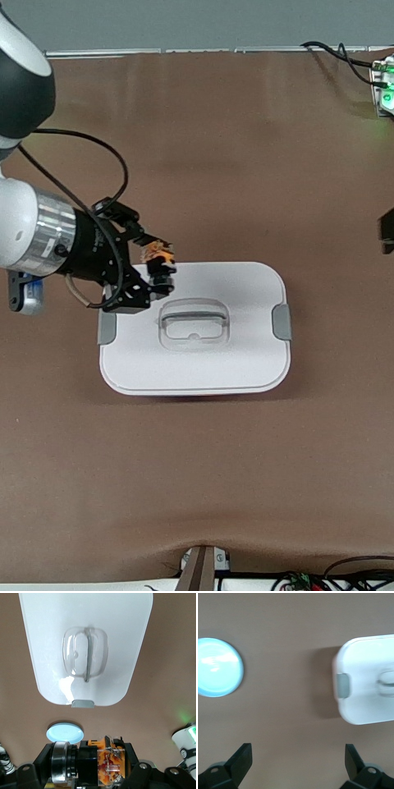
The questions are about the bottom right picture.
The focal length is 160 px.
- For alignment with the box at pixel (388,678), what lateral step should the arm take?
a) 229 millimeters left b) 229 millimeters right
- b) 229 millimeters right
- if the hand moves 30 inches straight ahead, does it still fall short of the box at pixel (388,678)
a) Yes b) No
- b) No
